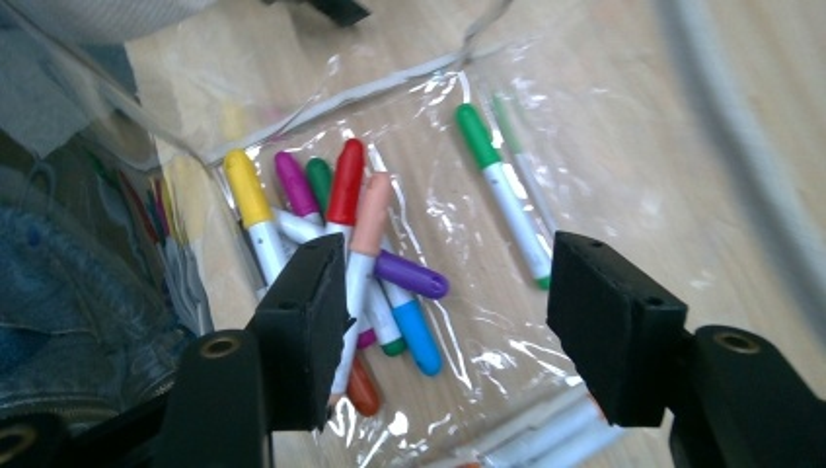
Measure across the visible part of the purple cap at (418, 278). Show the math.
Physical size ≈ 4.6 cm
Edges: (376, 260), (448, 292)
Size in the image = √((448 − 376)² + (292 − 260)²) = 79 px
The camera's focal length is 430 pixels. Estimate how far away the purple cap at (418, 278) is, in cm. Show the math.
Depth = focal length × physical size ÷ size in the image = 430 × 4.6 ÷ 79 = 25.0 cm
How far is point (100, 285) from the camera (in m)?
0.302
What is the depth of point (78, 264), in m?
0.306
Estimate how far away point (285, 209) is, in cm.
27.9
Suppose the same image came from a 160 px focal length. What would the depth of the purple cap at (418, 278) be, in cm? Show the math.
Depth = focal length × physical size ÷ size in the image = 160 × 4.6 ÷ 79 = 9.3 cm
